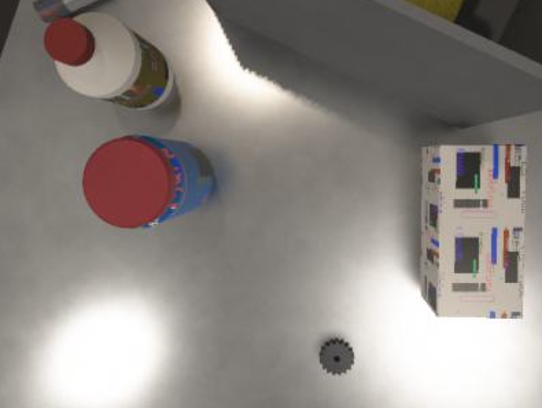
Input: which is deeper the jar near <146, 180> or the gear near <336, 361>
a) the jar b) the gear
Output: b)
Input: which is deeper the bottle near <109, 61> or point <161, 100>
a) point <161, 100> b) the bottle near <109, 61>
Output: a)
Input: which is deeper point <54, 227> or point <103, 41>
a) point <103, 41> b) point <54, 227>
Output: b)
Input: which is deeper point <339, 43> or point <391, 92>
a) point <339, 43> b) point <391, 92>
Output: b)
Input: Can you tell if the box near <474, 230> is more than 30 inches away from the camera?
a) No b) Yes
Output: a)
